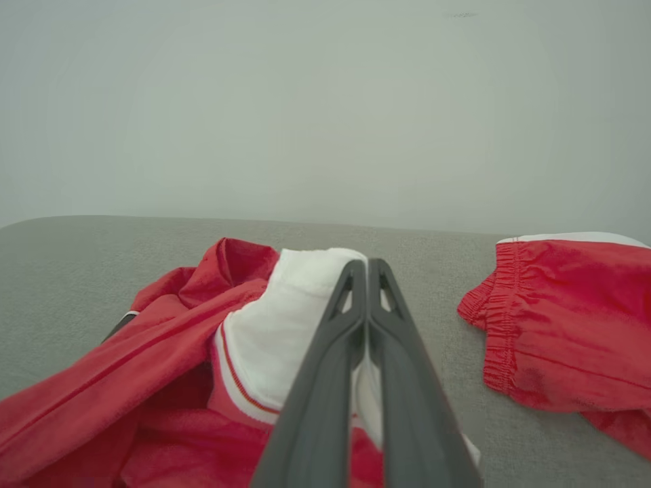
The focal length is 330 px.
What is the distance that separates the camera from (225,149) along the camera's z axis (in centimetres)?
55.9

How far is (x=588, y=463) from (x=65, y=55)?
78.0cm

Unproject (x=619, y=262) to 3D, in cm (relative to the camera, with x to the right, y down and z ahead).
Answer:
(19.3, 1.2, 19.8)

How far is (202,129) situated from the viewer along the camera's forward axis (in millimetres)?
549

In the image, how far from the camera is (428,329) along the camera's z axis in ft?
0.870

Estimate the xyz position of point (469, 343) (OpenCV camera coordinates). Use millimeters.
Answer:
(112, 78, 249)

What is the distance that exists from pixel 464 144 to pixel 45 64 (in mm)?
662

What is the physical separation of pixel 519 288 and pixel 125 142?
63.2 cm

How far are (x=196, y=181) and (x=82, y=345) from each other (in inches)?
14.52

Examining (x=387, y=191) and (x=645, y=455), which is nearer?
(x=645, y=455)

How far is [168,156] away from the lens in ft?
1.918

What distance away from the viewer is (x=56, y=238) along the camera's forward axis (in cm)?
46.0

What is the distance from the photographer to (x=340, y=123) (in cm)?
49.0

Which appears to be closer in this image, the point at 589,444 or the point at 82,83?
the point at 589,444

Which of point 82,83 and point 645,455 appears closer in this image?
point 645,455

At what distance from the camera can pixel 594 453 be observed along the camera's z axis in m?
0.178

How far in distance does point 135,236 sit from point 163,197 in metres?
0.208

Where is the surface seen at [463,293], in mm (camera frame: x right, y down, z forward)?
(127, 45, 296)

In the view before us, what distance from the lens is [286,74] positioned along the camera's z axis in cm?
47.6

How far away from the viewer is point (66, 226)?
1.610 feet

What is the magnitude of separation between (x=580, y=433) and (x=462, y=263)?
0.176 metres
